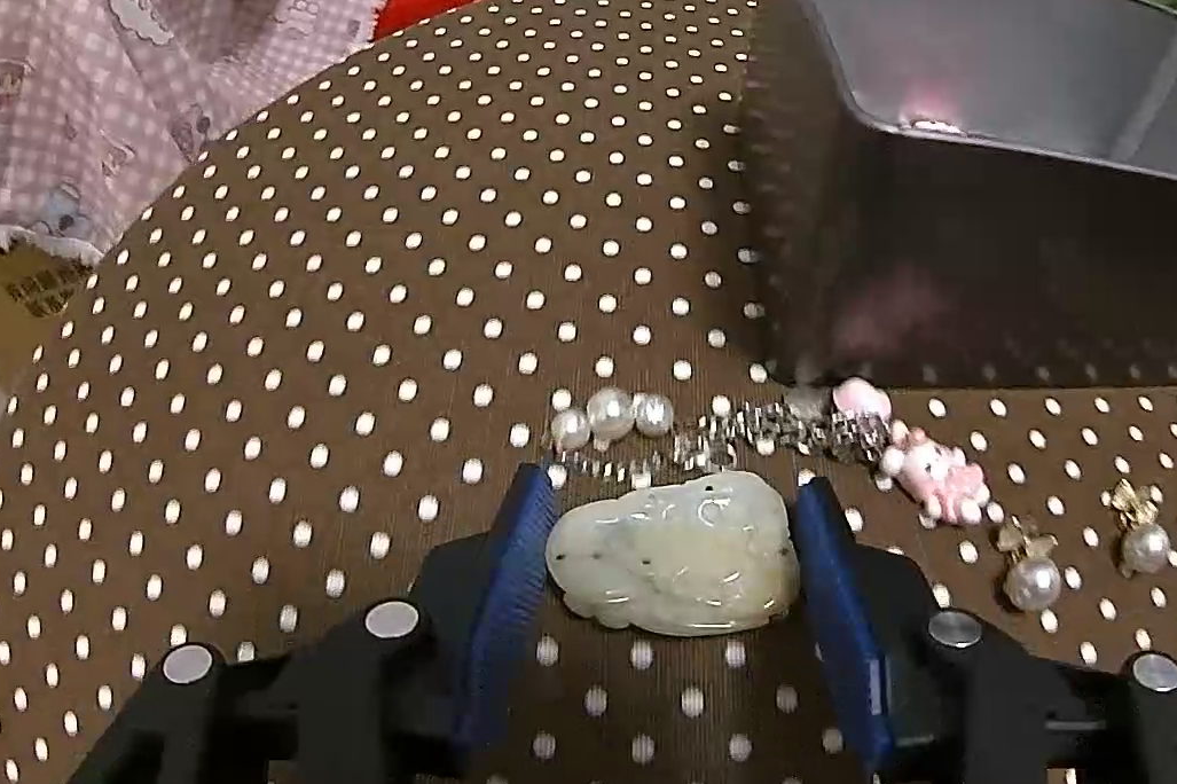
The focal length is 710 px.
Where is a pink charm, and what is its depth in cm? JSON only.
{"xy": [935, 472], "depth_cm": 13.3}
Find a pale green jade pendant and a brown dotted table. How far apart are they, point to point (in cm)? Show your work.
Pale green jade pendant: at (673, 564), depth ≈ 11.0 cm
Brown dotted table: at (445, 220), depth ≈ 17.2 cm
Offset in the image plane ≈ 8.7 cm
Depth offset = 17.2 − 11.0 = 6.2 cm
Total distance = √(offset in the image plane² + depth offset²) = √(8.7² + 6.2²) = 10.7 cm
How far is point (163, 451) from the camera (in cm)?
12.2
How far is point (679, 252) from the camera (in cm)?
17.2
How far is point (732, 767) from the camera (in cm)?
10.0
